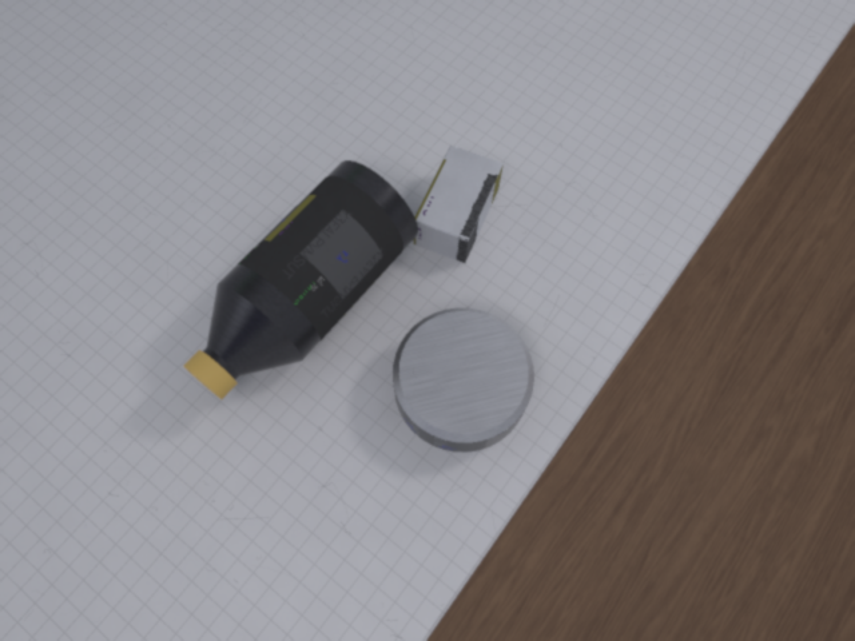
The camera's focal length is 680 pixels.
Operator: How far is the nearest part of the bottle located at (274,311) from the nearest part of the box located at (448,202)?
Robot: 0.4cm
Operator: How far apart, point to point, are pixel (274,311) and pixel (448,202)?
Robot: 14.2cm
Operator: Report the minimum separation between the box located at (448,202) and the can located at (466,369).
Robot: 4.7cm
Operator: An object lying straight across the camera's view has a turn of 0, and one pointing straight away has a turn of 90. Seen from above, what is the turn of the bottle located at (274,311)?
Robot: 52 deg
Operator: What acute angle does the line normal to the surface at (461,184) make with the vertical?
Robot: 0 deg
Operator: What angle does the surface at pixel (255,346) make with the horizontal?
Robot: 53 deg
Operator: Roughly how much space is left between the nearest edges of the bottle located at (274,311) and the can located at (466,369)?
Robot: 3.9cm
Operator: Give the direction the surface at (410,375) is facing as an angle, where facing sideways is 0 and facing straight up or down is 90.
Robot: 90 deg
